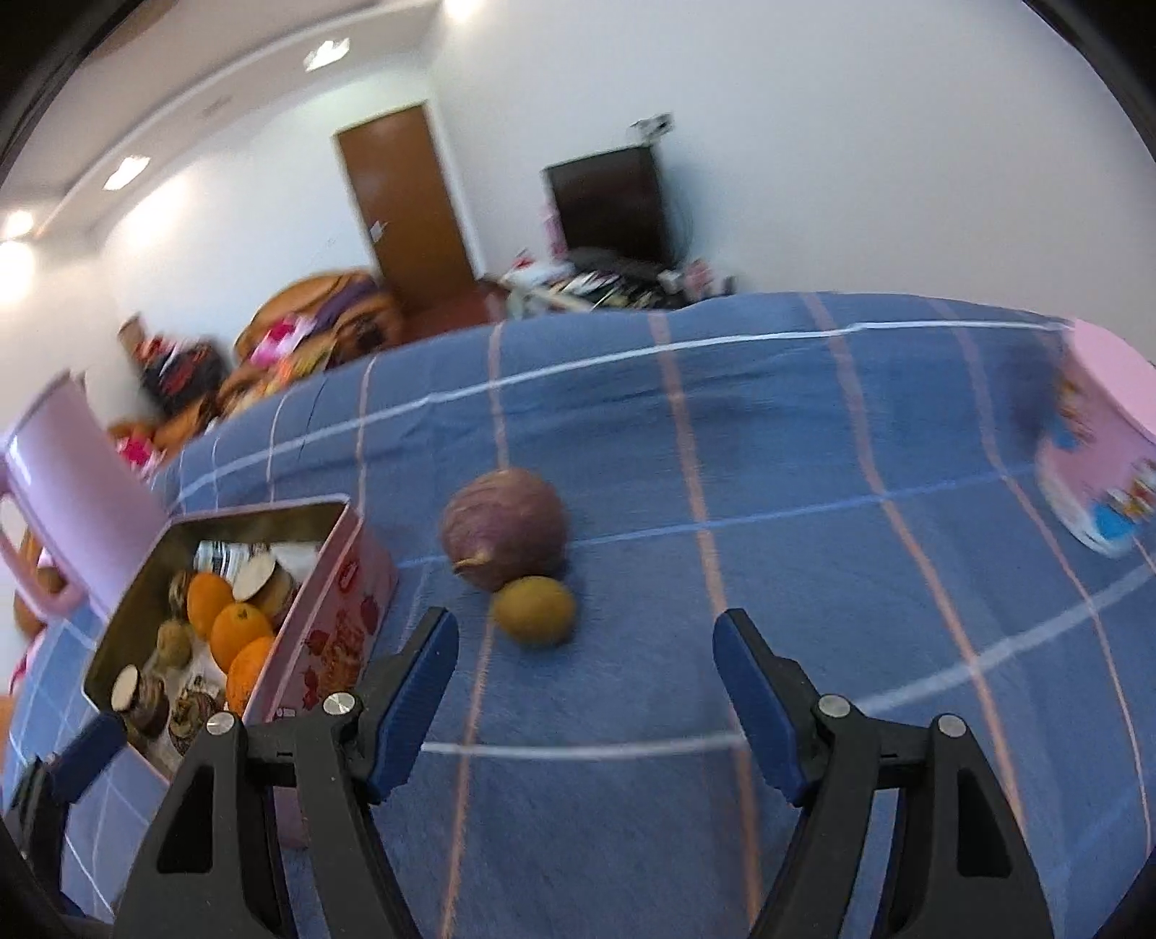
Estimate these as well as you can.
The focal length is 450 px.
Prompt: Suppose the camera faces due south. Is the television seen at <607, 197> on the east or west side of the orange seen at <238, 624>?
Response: west

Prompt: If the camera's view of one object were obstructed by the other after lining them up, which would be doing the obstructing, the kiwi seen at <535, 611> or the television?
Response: the kiwi

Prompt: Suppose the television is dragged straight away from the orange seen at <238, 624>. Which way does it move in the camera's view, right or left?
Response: right

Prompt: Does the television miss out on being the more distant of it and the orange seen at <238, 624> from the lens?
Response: no

